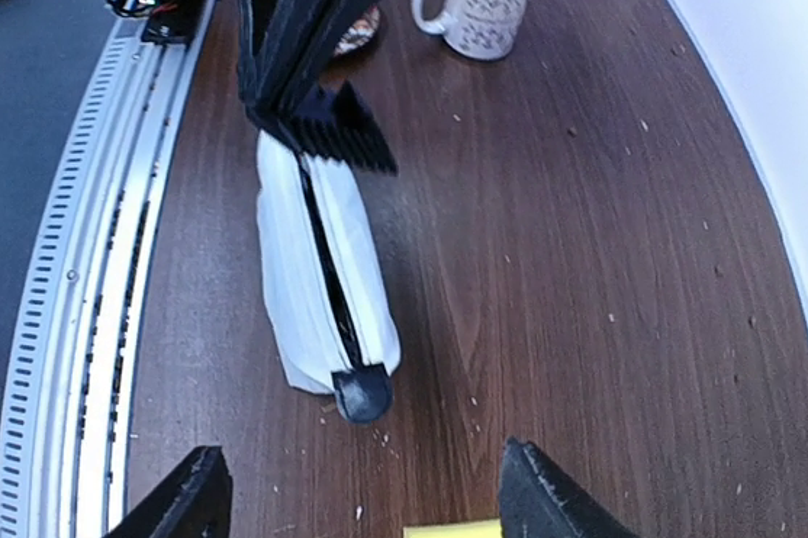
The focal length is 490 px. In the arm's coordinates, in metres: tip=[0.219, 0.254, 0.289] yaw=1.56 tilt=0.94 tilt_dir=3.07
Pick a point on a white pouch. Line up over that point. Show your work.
White pouch: pixel (337, 338)
Going straight down, the gripper lands at: (333, 469)
Offset right in the picture ≈ -0.001 m
Offset up in the picture ≈ 0.078 m
Picture right, in the arm's axes = (cos(yaw), sin(yaw)) = (cos(1.56), sin(1.56)) = (0.011, 1.000)
Picture up, in the arm's axes = (-sin(yaw), cos(yaw)) = (-1.000, 0.011)
Move = offset right * picture right + offset up * picture up = -0.001 * (0.011, 1.000) + 0.078 * (-1.000, 0.011) = (-0.078, 0.000) m
Target = tip + move = (0.219, 0.254) + (-0.078, 0.000) = (0.141, 0.254) m
Distance to move = sqrt((-0.078)^2 + 0.000^2) = 0.078 m
Lined up already (within 0.02 m)? 0.078 >= 0.02, so no
